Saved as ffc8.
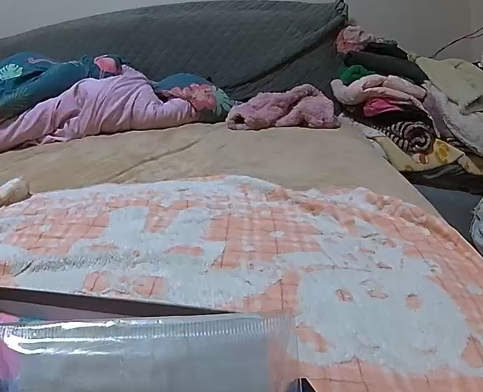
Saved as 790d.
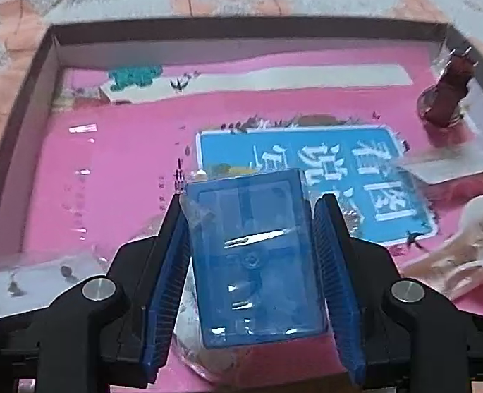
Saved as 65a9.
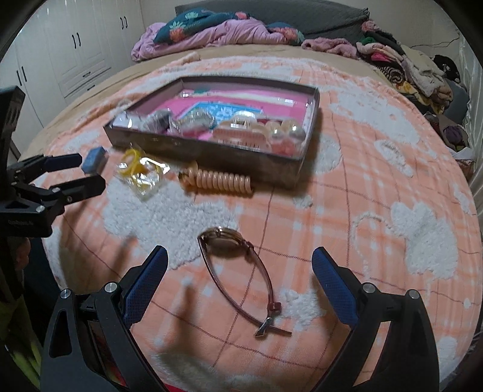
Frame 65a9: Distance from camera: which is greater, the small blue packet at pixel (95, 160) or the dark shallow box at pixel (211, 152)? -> small blue packet
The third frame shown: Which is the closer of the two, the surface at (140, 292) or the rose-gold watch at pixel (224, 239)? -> surface at (140, 292)
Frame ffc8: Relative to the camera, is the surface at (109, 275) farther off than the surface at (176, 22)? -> No.
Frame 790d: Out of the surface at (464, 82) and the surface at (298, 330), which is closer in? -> surface at (298, 330)
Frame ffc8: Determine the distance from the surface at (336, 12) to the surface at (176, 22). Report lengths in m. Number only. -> 0.86
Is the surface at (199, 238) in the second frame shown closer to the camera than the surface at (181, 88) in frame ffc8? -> Yes.
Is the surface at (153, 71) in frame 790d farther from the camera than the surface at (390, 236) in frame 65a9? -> Yes.
